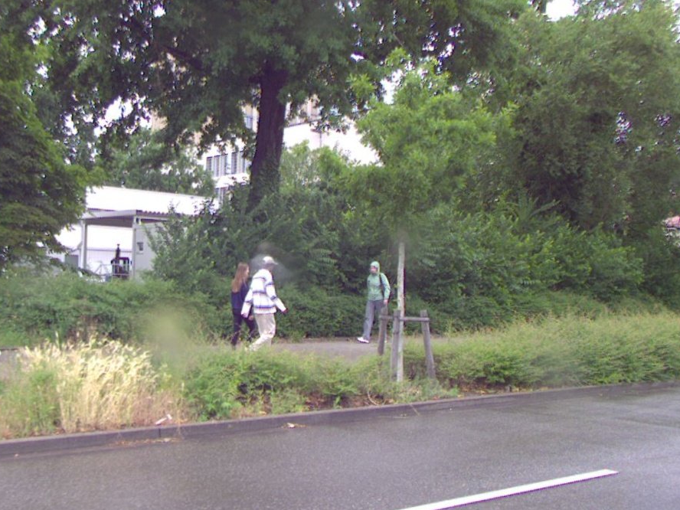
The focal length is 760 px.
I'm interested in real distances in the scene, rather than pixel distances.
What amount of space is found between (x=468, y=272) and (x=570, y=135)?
6.93 m

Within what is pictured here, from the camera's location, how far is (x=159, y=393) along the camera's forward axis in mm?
7857

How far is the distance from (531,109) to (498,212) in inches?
143

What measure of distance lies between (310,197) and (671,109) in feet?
54.9

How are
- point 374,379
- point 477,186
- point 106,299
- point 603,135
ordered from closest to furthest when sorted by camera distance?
point 374,379 → point 106,299 → point 603,135 → point 477,186

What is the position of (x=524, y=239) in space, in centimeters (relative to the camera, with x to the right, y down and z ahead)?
(506, -39, 2328)

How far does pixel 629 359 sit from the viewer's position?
1363 cm

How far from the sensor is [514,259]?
890 inches

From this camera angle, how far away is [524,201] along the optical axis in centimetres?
2667

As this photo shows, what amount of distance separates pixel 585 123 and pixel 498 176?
310cm

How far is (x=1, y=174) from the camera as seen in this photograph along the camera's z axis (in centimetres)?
2167

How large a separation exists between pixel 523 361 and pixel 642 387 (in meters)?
2.67

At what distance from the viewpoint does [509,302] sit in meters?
22.6

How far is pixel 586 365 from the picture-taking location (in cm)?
1294

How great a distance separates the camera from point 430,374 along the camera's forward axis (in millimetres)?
11253

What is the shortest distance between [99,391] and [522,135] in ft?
71.8

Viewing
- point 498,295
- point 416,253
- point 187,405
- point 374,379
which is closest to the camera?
point 187,405

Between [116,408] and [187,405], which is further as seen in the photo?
[187,405]

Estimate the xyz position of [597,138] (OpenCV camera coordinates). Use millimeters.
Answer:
(7866, -3502, 26532)

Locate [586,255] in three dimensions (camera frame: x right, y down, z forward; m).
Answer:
(7.57, 0.05, 26.44)

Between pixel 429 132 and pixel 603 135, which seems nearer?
pixel 429 132

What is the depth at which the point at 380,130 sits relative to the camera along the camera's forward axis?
1144cm

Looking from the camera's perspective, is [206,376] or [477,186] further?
[477,186]
